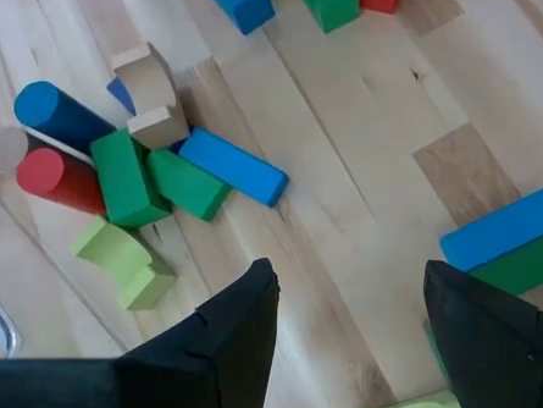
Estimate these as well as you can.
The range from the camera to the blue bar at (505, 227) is 22 centimeters.
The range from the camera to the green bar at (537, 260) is 22 centimeters.
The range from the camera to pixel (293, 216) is 27 centimeters.
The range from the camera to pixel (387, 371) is 23 centimeters.
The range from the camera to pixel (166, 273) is 27 centimeters.
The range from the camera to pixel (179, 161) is 28 centimeters.
